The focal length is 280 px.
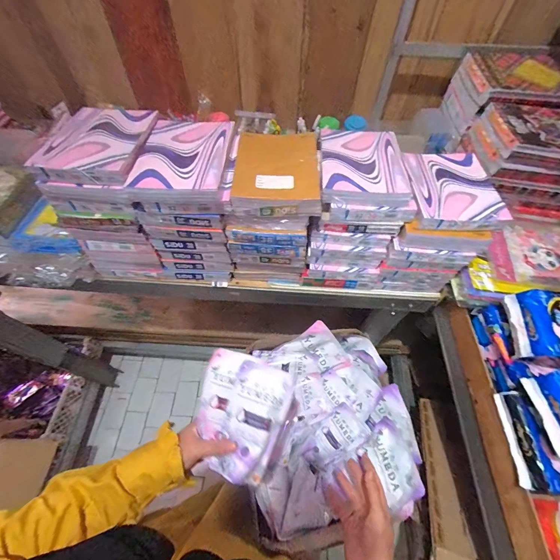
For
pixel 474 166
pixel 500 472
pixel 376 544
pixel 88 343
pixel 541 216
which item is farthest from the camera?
pixel 88 343

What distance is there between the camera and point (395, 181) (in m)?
0.52

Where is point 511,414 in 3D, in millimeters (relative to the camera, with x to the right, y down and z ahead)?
(414, 241, 501)

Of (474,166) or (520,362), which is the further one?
(474,166)

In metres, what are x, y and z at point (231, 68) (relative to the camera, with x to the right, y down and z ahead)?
(-0.159, -0.695, 0.922)

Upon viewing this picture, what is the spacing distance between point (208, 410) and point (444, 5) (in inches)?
42.16

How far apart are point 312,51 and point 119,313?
46.11 inches

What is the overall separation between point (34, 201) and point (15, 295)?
0.72m

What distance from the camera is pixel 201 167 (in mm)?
485

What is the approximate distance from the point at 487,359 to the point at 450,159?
1.437 feet

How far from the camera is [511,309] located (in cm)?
54.6

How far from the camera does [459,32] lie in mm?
761

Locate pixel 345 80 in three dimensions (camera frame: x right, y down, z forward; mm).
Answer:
(212, -647, 909)

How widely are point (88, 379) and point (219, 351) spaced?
1.02m

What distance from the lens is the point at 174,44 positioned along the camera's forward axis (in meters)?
0.82

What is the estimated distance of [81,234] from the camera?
58.2 cm

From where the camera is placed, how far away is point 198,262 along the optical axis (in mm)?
637

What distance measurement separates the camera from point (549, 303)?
20.15 inches

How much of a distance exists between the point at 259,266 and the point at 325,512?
0.53m

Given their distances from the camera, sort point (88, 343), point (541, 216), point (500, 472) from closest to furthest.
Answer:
1. point (500, 472)
2. point (541, 216)
3. point (88, 343)

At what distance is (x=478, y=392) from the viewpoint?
57.9 centimetres

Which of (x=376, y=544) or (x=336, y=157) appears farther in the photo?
(x=336, y=157)

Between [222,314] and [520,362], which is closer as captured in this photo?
[520,362]
